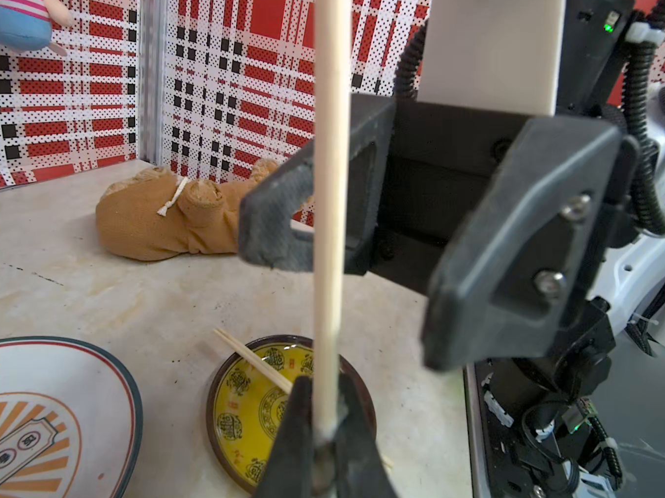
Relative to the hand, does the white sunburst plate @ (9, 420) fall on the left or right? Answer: left
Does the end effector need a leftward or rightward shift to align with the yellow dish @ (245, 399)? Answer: left
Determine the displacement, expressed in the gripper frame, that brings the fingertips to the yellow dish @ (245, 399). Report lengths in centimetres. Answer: left 7.0 cm, down 19.9 cm, forward 13.4 cm
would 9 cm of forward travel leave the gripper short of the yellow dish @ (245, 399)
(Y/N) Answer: Y
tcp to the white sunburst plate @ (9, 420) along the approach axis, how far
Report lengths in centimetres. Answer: 9.0 cm
